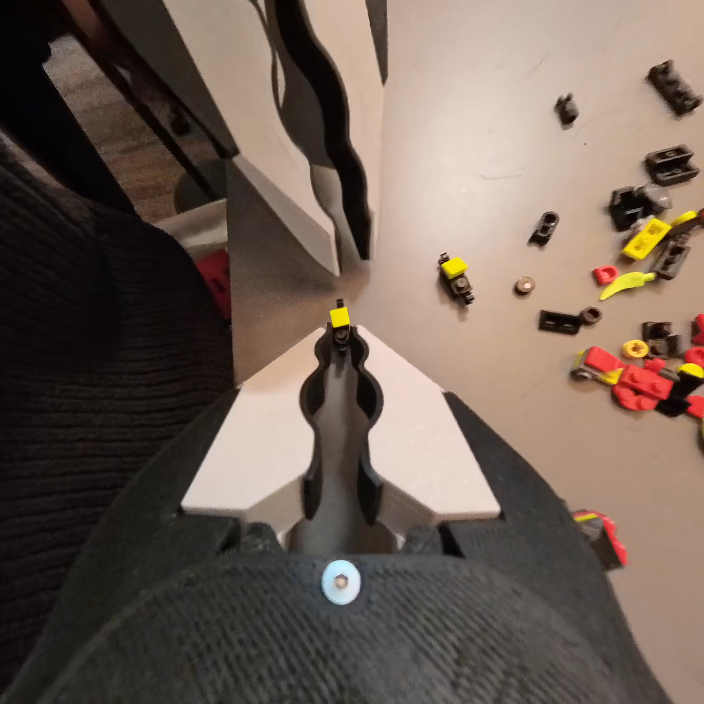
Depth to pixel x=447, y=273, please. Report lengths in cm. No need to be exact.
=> Around 15 centimetres
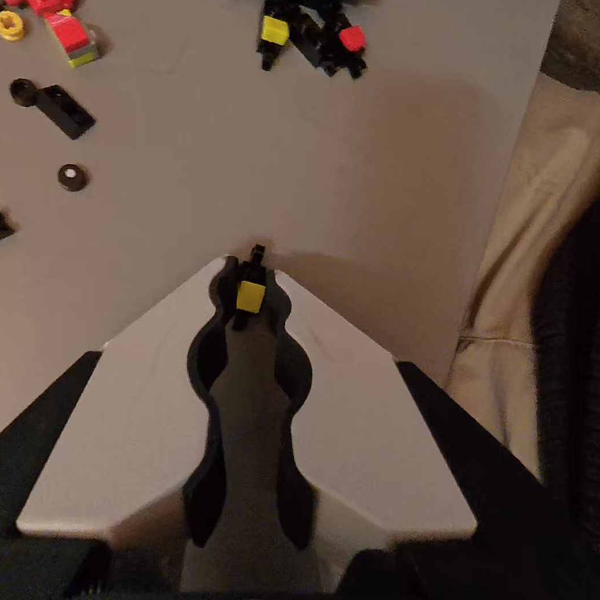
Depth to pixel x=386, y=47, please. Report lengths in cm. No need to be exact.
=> Around 19 centimetres
